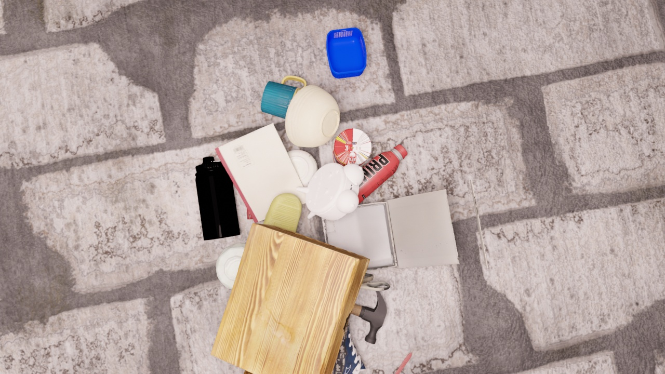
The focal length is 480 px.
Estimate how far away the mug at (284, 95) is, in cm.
117.4
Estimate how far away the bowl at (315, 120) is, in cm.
112.1
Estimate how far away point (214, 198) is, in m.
1.098
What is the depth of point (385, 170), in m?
1.133
